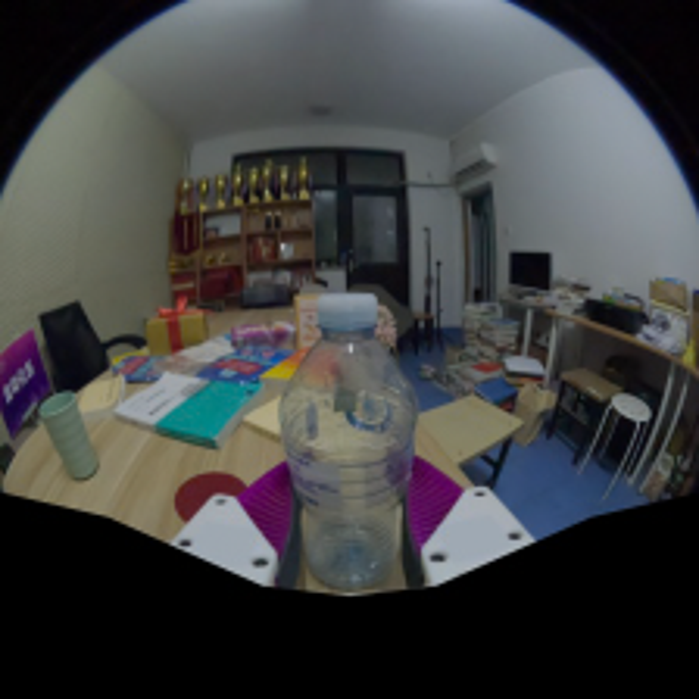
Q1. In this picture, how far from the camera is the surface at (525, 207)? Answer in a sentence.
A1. The z-distance from the camera to the surface at (525, 207) is 201.2 centimetres.

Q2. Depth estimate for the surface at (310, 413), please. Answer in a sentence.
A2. From the lens, the surface at (310, 413) is about 9.1 centimetres away.

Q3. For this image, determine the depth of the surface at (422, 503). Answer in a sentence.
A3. From where the picture was taken, the surface at (422, 503) is about 9.1 centimetres away.

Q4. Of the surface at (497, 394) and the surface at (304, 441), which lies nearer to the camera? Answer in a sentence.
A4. Between the surface at (304, 441) and the surface at (497, 394), the nearer to the camera turns out to be the surface at (304, 441).

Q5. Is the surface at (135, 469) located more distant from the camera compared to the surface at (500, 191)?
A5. nope

